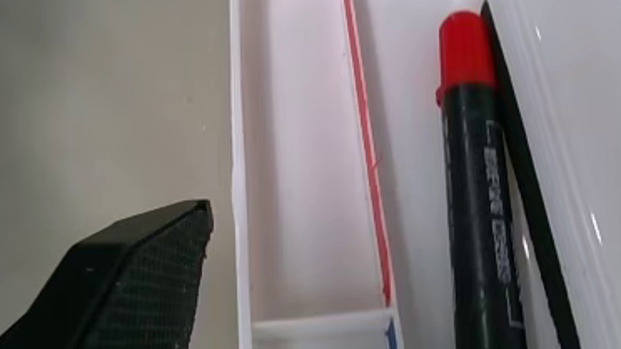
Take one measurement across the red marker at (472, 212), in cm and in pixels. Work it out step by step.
Real span ≈ 1.9 cm
Edge pixels: (447, 215), (510, 209)
Span in the image = sqrt((510 - 447)^2 + (215 - 209)^2) = 63 px
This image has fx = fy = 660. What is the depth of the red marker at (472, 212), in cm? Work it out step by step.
Depth = focal length * real span / span in the image = 660 * 1.9 / 63 = 19.9 cm
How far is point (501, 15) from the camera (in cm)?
22.7
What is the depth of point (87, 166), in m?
0.204
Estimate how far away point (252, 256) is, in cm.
20.0
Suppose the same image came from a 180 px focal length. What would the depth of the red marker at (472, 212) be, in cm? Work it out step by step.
Depth = focal length * real span / span in the image = 180 * 1.9 / 63 = 5.4 cm
